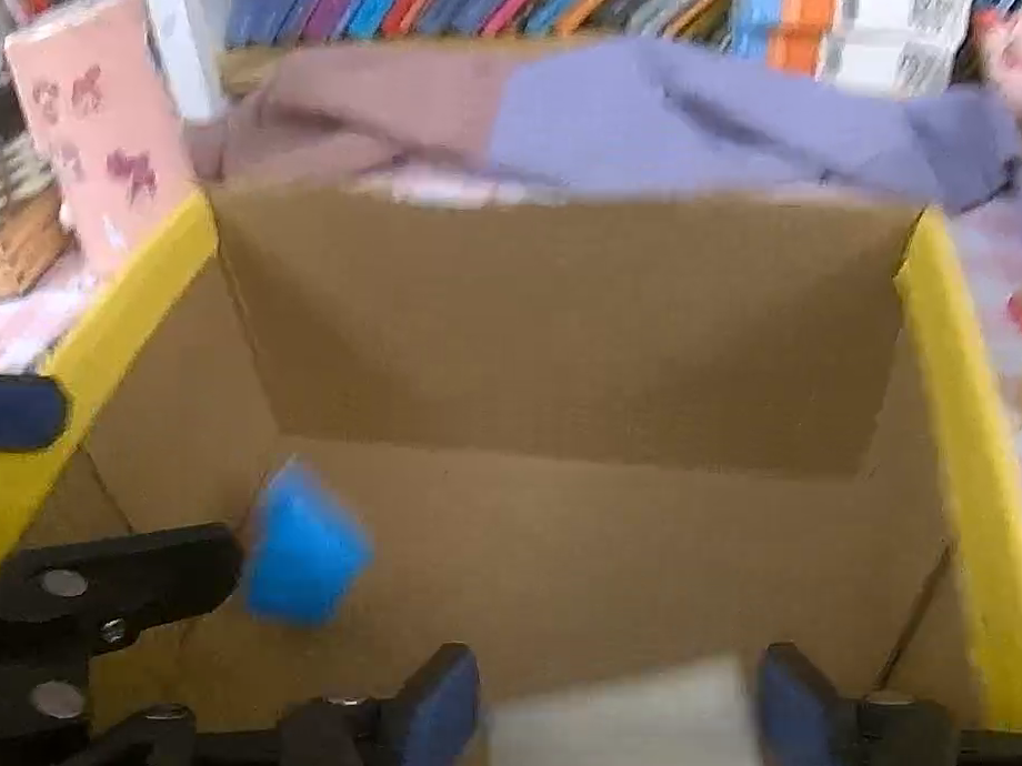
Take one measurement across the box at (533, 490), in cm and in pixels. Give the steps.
Real size ≈ 15.1 cm
Edge pixels: (532, 205), (534, 692)
Apparent size = √((534 − 532)² + (692 − 205)²) = 487 px
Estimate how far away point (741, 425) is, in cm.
29.4
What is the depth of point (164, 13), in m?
0.487
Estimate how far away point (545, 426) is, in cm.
30.5
